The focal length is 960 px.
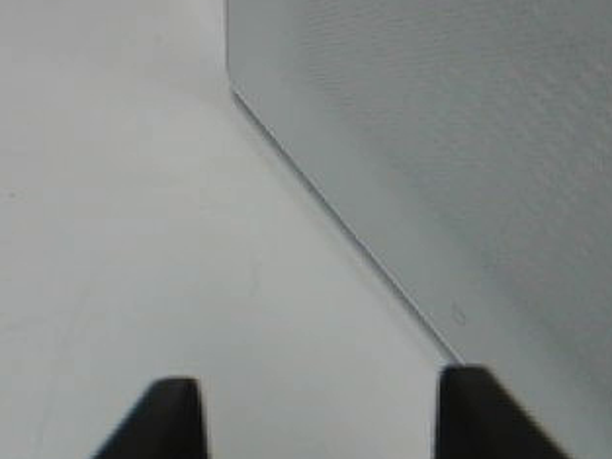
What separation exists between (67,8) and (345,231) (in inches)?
7.96

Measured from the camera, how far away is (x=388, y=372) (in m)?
0.417

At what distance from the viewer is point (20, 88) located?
491 millimetres

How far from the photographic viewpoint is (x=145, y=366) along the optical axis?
1.348ft

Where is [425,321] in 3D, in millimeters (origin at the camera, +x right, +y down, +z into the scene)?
(53, 41, 430)

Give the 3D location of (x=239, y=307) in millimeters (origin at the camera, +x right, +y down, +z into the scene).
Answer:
(-30, 35, 429)

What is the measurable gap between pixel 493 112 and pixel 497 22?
0.108ft

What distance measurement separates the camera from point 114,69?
1.651ft

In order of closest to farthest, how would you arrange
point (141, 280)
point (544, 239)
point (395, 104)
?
point (544, 239)
point (395, 104)
point (141, 280)

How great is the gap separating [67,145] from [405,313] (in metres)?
0.184

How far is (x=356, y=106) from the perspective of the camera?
384mm

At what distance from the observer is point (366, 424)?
15.85 inches

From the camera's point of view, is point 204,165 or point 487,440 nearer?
point 487,440

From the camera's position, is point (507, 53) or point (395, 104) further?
point (395, 104)

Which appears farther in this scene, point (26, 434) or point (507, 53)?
point (26, 434)

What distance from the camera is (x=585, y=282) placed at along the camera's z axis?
308 millimetres

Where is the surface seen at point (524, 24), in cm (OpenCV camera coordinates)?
(6.3, -5.9, 27.7)

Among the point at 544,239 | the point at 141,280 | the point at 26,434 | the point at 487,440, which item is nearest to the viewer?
the point at 487,440

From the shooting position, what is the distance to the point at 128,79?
0.499 meters

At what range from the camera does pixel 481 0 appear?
0.289 metres

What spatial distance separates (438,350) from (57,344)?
16.5cm

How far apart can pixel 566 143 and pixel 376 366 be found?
0.165 metres

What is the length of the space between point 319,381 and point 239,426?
0.129 feet
